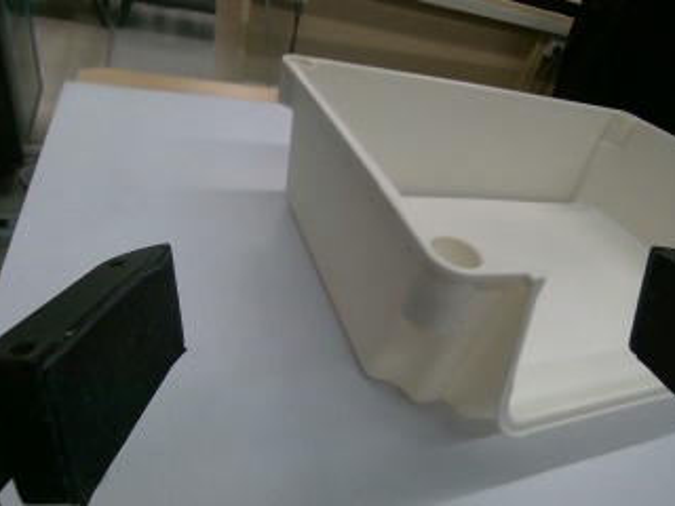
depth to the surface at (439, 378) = 17 cm.
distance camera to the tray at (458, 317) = 14 cm.
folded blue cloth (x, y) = No folded blue cloth visible.
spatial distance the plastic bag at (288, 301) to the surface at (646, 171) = Not in frame.
